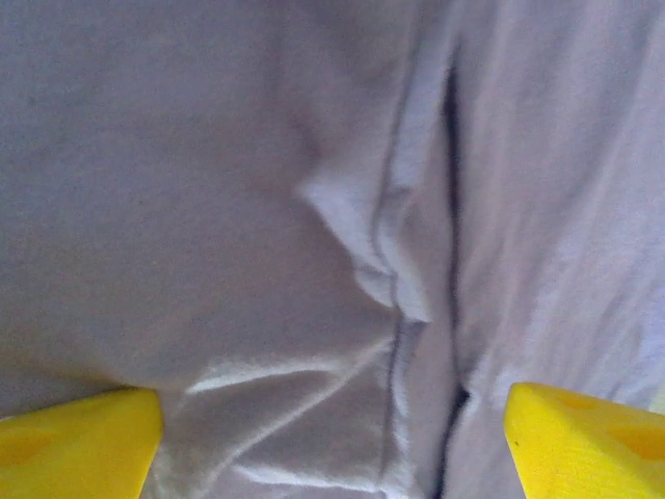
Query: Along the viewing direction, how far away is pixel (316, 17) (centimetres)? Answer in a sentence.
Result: From the viewpoint of this photo, pixel (316, 17) is 7.0 centimetres away.
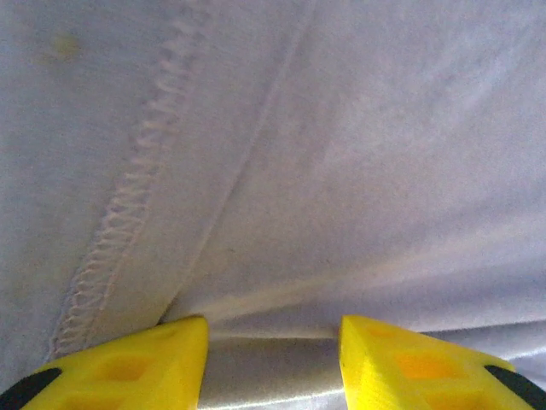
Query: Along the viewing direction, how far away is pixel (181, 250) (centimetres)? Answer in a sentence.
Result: From the viewpoint of this photo, pixel (181, 250) is 7.6 centimetres away.
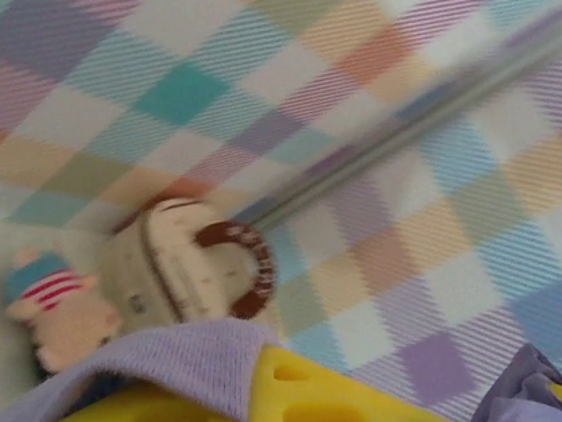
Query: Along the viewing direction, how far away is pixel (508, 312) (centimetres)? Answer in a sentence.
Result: From the viewpoint of this photo, pixel (508, 312) is 76.1 centimetres away.
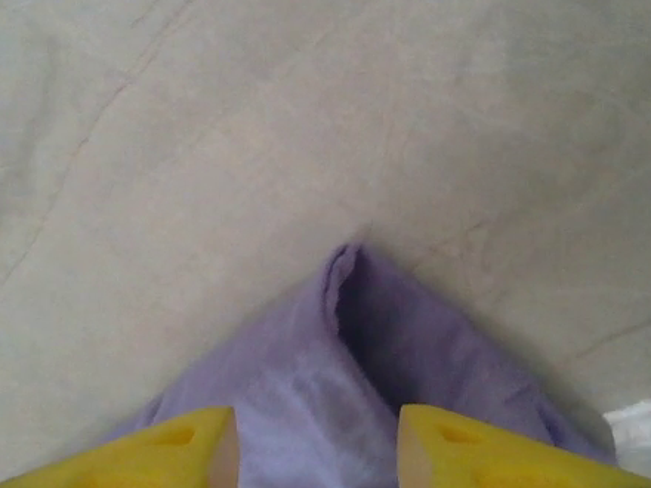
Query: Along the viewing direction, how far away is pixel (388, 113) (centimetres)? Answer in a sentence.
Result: From the viewpoint of this photo, pixel (388, 113) is 11.8 centimetres away.
